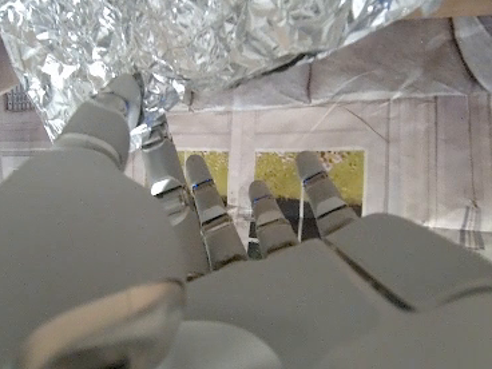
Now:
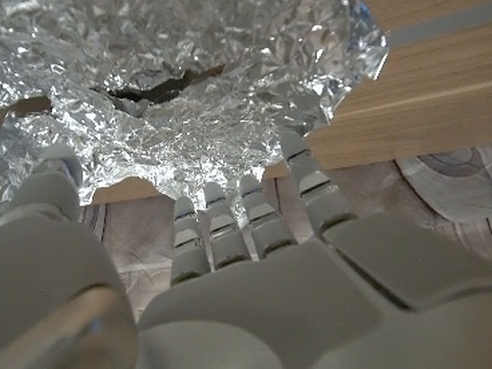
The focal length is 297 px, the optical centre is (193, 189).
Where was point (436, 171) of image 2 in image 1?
out of view
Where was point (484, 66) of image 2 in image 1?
out of view
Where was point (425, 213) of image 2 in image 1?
[465, 79]
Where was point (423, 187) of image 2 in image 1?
[471, 53]
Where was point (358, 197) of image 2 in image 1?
[399, 55]
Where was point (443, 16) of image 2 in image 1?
out of view
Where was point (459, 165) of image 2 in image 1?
out of view
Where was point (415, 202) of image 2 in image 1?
[457, 67]
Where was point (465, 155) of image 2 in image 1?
out of view
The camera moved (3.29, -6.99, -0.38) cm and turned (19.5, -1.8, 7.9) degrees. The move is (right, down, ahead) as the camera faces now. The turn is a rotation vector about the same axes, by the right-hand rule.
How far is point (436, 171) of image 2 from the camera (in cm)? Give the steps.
Match in image 1: out of view, so can't triangulate
Estimated depth ≈ 40.6 cm
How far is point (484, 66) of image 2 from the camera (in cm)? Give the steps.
Match in image 1: out of view, so can't triangulate
Estimated depth ≈ 23.9 cm
